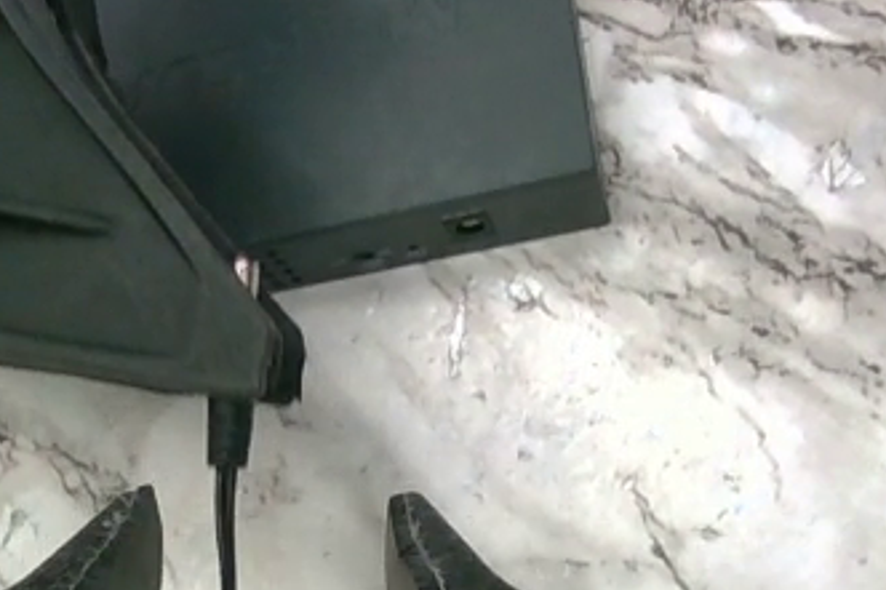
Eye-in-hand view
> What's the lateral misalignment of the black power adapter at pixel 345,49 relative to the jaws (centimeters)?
1.5 cm to the right
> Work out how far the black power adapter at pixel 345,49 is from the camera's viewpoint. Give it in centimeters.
About 24.0 cm
